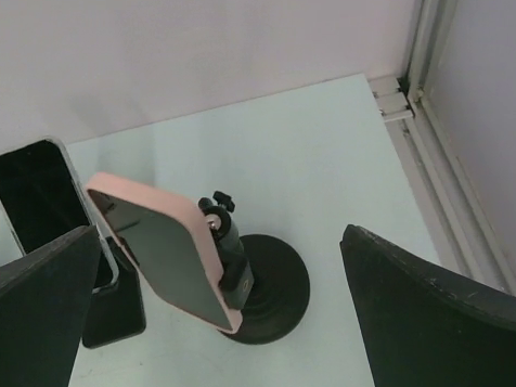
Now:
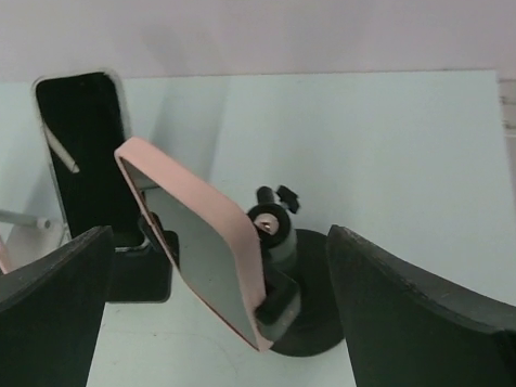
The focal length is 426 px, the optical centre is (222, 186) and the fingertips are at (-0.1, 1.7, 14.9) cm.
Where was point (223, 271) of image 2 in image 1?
[186, 260]
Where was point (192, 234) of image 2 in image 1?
[158, 234]
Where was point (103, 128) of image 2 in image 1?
[55, 187]
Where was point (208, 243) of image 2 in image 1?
[170, 235]
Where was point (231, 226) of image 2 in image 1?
[186, 214]
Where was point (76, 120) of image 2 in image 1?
[29, 185]
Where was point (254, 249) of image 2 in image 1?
[206, 230]
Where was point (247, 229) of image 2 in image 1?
[198, 214]
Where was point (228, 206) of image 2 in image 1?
[181, 201]
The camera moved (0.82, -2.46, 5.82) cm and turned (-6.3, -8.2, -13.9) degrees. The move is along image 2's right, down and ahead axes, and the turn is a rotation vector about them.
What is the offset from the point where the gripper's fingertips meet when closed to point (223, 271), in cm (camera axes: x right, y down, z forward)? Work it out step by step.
In image 1: (186, 260)
Lens distortion: small
Without the rotation = (186, 260) rotated by (6.3, 8.2, 13.9) degrees = (236, 209)
Disparity in y = 209 − 271 = -62 px
Pixels from centre = 209 − 186 = 23 px
Depth = (focal length × move down − pixels from centre × move ahead) / disparity = (426 × (-2.46) − 23 × 5.82) / (-62) = (-1047.96 − 133.86) / (-62) = -1181.82 / (-62) = 19.1 cm
Right of the camera = (x − centre x) × depth / focal length = (223 − 222) × 19.1 / 426 = 0.0 cm
Down from the camera = (y − centre y) × depth / focal length = (271 − 186) × 19.1 / 426 = 3.8 cm
From the fingertips = (right, down, depth) − fingertips = (0.0, 3.8, 19.1) − (-0.1, 1.7, 14.9) = (0.1, 2.1, 4.2) cm
Is that point where the fingertips would close? no
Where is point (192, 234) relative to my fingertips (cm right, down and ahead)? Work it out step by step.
In image 1: (158, 234)
Lens distortion: small
Without the rotation = (158, 234) rotated by (6.3, 8.2, 13.9) degrees = (215, 178)
Disparity in y = 178 − 234 = -56 px
Pixels from centre = 178 − 186 = -8 px
Depth = (focal length × move down − pixels from centre × move ahead) / disparity = (426 × (-2.46) − (-8) × 5.82) / (-56) = (-1047.96 − (-46.56)) / (-56) = -1001.4 / (-56) = 17.9 cm
Right of the camera = (x − centre x) × depth / focal length = (192 − 222) × 17.9 / 426 = -1.3 cm
Down from the camera = (y − centre y) × depth / focal length = (234 − 186) × 17.9 / 426 = 2.0 cm
From the fingertips = (right, down, depth) − fingertips = (-1.3, 2.0, 17.9) − (-0.1, 1.7, 14.9) = (-1.2, 0.3, 3.0) cm
Is that point where the fingertips would close? no
